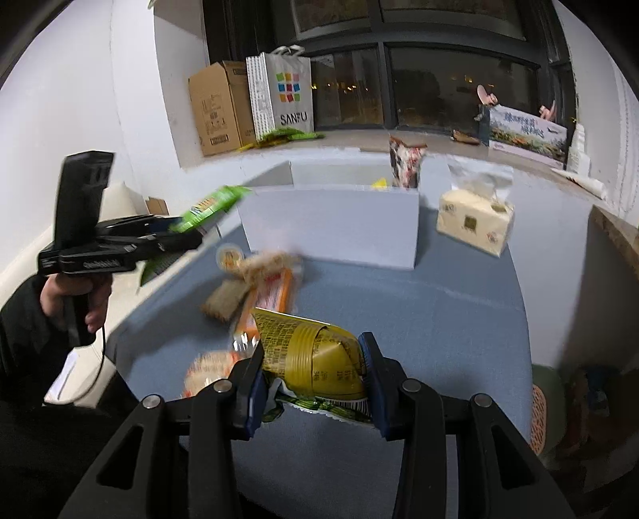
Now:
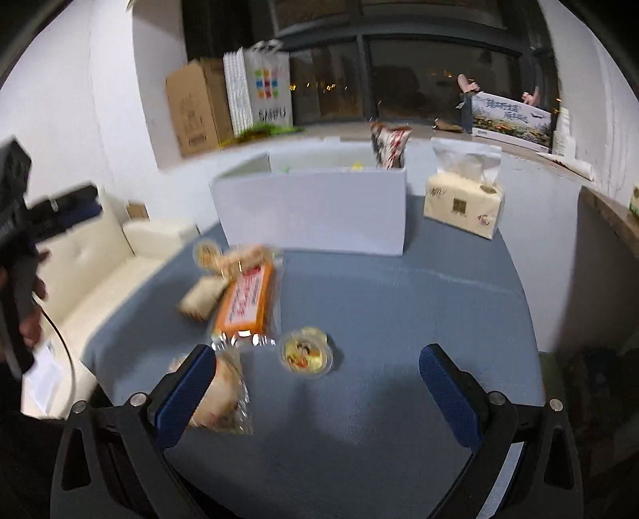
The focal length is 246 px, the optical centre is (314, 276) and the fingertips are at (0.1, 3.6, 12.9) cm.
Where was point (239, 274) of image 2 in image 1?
[260, 280]
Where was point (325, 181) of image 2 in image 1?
[344, 197]
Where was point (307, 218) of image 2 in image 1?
[325, 231]
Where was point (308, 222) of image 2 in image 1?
[326, 235]
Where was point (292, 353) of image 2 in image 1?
[308, 357]
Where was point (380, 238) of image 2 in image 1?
[392, 252]
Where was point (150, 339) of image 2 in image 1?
[173, 336]
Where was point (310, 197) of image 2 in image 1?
[329, 211]
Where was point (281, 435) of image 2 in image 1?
[296, 429]
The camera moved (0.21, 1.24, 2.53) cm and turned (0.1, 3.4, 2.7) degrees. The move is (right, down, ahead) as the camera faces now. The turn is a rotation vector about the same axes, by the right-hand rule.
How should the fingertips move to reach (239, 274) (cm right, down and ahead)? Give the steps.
In image 1: (260, 280)
Lens distortion: small
Corrected for the turn = (260, 280) rotated by (-0.1, -3.4, -2.7) degrees = (245, 283)
Parallax in y = 283 - 274 = 9 px, too small to triangulate
Estimated depth ≈ 30.3 cm
Right of the camera ≈ -9.6 cm
Down from the camera ≈ -0.2 cm
Offset = (right, down, depth) - fingertips = (-9.6, -0.2, 30.3) - (0.1, 3.6, 12.9) = (-9.7, -3.8, 17.4) cm
Between the fingers? no
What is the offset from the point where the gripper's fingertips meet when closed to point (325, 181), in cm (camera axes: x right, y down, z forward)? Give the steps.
In image 1: (344, 197)
Lens distortion: too large to triangulate
Estimated depth ≈ 28.1 cm
Right of the camera ≈ 1.3 cm
Down from the camera ≈ -11.5 cm
Offset = (right, down, depth) - fingertips = (1.3, -11.5, 28.1) - (0.1, 3.6, 12.9) = (1.2, -15.1, 15.2) cm
Between the fingers? no
